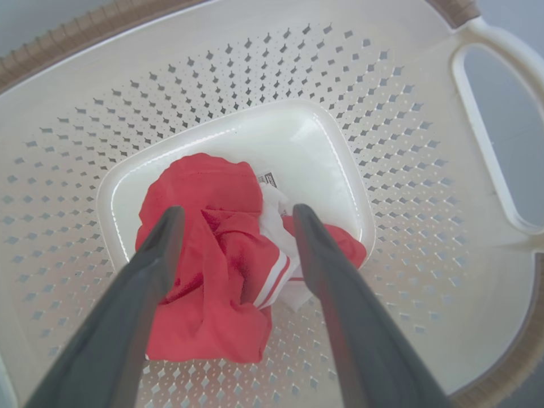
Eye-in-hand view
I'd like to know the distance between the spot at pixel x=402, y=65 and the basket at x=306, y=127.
around 4.3 inches

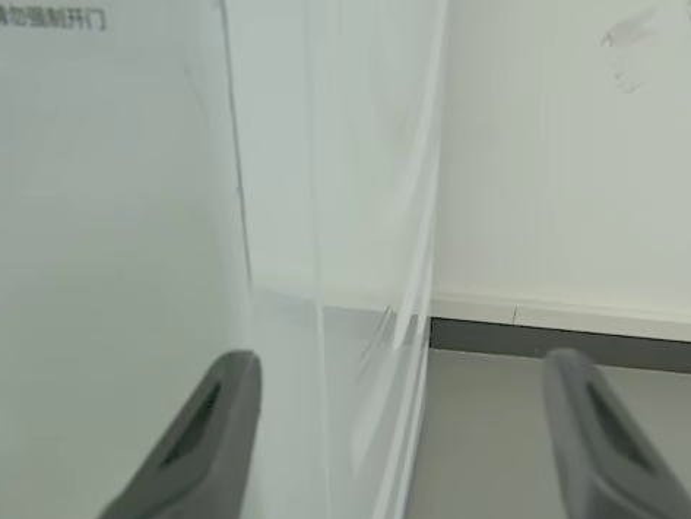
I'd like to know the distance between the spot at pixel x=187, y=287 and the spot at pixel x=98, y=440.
around 2.3 inches

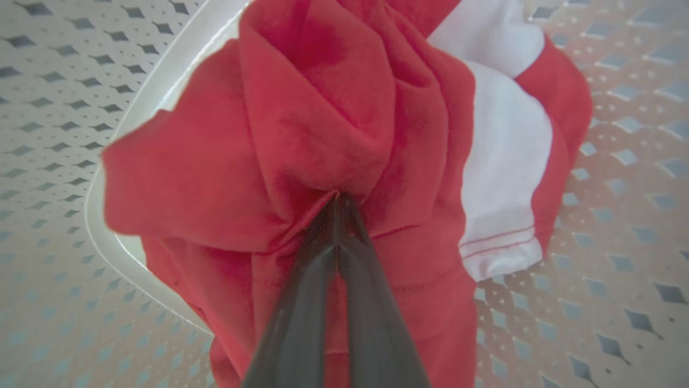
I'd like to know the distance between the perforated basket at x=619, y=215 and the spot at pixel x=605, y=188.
around 0.5 inches

